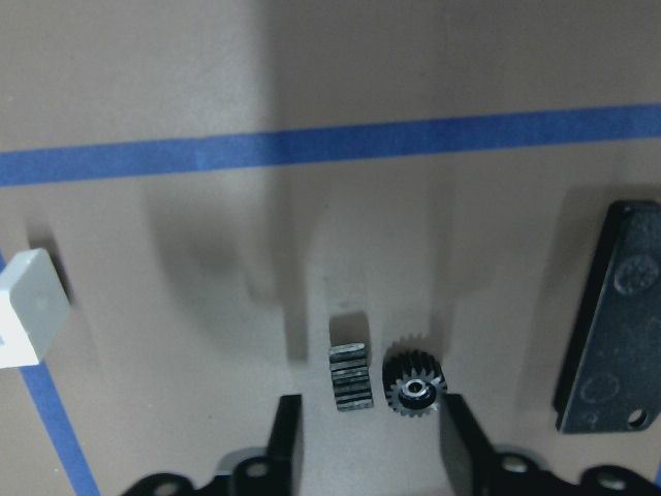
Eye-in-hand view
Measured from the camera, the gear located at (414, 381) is 0.170 m away.
